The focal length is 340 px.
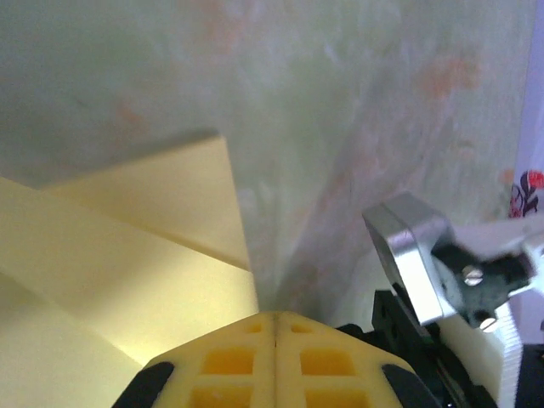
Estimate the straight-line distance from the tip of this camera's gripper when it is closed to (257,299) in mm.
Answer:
64

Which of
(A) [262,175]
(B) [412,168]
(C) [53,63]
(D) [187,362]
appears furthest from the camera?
(B) [412,168]

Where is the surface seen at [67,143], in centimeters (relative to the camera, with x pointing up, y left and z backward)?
(1.7, 5.8, -9.4)

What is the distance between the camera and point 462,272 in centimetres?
10.8

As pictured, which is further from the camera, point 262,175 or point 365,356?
point 262,175

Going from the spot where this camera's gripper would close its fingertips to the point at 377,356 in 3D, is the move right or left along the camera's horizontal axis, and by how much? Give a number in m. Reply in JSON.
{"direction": "right", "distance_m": 0.020}

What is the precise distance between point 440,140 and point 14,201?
0.293 m

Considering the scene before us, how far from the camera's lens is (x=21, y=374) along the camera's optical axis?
94mm

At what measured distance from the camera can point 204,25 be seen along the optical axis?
11.7 cm

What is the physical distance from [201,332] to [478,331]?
0.357 feet

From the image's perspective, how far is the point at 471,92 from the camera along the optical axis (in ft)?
1.044

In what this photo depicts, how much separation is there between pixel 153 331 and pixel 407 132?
8.10 inches

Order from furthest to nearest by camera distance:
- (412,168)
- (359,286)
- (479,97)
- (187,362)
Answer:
(479,97)
(412,168)
(359,286)
(187,362)

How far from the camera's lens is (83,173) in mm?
98

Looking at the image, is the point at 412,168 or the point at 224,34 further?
the point at 412,168

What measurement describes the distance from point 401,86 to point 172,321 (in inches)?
7.83

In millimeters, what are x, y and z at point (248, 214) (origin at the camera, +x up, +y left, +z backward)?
(-5, 10, -145)

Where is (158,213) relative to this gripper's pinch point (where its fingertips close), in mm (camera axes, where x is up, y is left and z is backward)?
(26, 41, -21)

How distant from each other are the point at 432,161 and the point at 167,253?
238 millimetres

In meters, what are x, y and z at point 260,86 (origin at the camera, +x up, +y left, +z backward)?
(0.049, 0.005, -0.139)

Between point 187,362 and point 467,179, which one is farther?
point 467,179

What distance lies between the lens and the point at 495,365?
4.88 inches

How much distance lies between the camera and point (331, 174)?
0.596ft

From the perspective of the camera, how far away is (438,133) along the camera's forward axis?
0.276 m

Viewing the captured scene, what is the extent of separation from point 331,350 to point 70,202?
8.2 cm

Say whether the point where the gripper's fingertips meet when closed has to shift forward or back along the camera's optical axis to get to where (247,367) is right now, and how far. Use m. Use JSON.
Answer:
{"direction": "back", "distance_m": 0.023}

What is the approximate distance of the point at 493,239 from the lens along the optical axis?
0.115 meters
